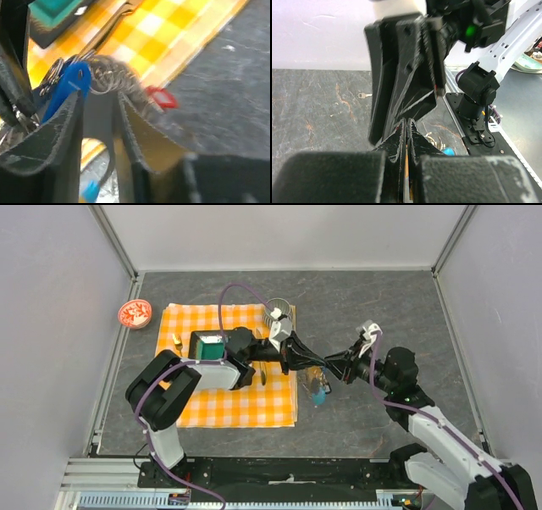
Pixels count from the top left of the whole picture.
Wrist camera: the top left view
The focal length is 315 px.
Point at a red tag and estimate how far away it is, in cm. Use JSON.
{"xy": [163, 97], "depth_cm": 32.6}
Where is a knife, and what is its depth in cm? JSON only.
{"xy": [127, 10], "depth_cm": 40.0}
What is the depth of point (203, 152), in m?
0.29
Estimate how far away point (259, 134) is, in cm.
28.0
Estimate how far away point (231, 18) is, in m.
0.34
